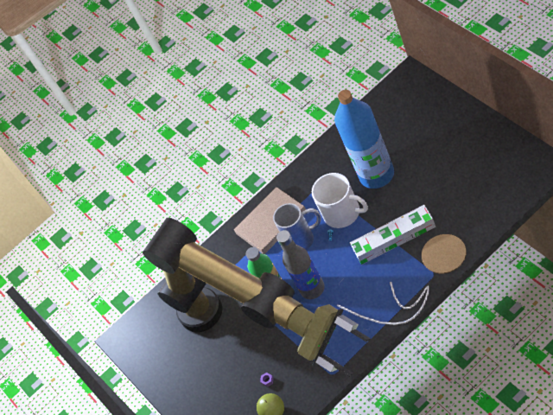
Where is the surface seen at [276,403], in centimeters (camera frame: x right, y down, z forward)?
(-0.1, 42.4, 257.1)

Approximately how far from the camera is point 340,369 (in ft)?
7.987

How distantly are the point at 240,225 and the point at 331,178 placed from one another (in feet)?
0.848

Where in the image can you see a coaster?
(443, 253)

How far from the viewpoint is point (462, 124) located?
2896mm

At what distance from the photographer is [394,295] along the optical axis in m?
2.683

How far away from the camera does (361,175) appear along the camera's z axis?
2.836 meters

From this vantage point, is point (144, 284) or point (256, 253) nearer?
point (256, 253)

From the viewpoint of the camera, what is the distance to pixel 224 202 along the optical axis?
380.9 centimetres

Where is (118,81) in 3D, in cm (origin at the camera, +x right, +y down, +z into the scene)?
(-56.6, -45.1, 426.0)

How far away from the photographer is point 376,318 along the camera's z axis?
2.669 metres

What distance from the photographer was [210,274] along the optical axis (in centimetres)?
248.2

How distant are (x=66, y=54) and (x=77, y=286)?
41.08 inches

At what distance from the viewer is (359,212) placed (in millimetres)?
2813

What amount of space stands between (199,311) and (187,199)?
1.140 m

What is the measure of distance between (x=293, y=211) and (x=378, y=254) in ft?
0.744

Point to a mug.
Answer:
(337, 201)

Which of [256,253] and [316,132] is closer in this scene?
[256,253]
